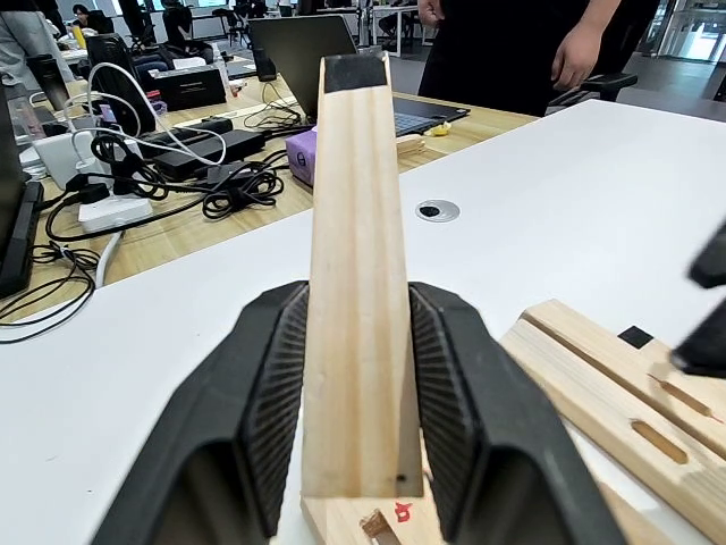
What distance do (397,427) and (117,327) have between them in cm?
37.5

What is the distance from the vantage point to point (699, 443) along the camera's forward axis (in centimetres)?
20.2

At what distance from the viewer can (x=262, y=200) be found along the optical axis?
549 mm

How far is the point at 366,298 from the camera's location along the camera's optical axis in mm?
94

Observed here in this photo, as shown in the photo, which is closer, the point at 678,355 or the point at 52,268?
the point at 678,355

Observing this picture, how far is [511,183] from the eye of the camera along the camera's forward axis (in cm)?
54.4

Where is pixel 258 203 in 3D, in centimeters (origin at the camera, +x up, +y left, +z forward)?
(12.7, 16.7, 55.6)

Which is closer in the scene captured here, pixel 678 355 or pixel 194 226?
pixel 678 355

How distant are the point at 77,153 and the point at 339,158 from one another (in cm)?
62.0

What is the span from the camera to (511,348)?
0.867 ft

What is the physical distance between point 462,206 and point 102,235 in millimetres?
521

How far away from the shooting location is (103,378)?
302mm

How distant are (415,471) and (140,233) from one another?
558 mm

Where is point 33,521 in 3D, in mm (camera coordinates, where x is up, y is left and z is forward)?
(-154, 211, 214)

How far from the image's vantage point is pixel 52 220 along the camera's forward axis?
0.534 m

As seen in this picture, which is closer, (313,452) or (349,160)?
(313,452)

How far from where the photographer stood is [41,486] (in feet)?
0.759

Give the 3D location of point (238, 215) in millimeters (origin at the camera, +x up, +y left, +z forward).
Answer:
(104, 190, 533)

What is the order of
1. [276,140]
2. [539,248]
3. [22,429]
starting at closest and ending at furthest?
[22,429]
[539,248]
[276,140]

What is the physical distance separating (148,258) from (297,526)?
1.279 ft

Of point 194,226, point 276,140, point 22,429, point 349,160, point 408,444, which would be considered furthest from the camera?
point 276,140

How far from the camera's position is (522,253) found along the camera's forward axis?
399 millimetres

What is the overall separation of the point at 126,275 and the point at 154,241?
3.03 inches
